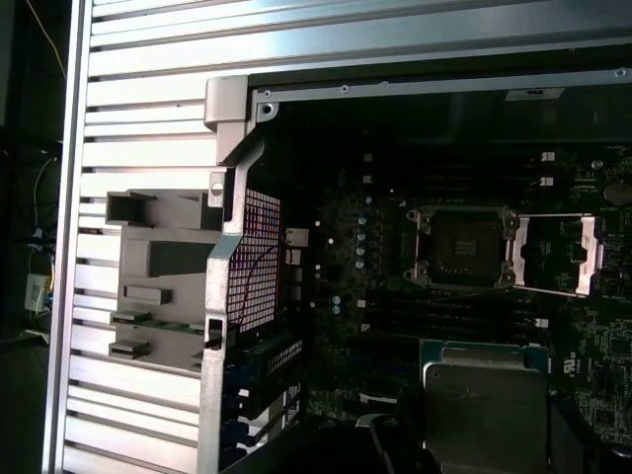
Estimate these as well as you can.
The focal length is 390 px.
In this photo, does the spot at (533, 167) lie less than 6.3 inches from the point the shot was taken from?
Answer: Nope.
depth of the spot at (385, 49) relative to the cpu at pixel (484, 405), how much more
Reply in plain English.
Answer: Measured from the camera, the spot at (385, 49) sits behind the cpu at pixel (484, 405) by 8.9 inches.
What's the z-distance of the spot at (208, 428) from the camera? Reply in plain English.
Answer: The spot at (208, 428) appears at a camera distance of 9.7 inches.
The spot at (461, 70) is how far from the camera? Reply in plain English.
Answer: The estimated depth of the spot at (461, 70) from the camera is 8.3 inches.
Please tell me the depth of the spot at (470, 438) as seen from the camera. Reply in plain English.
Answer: The spot at (470, 438) appears at a camera distance of 5.4 inches.
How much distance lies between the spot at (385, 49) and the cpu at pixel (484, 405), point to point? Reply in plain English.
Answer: The estimated distance from the cpu at pixel (484, 405) to the spot at (385, 49) is 12.9 inches.
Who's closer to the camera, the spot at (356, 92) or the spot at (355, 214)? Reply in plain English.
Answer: Comparing the spot at (356, 92) with the spot at (355, 214), the nearer to the camera is the spot at (356, 92).
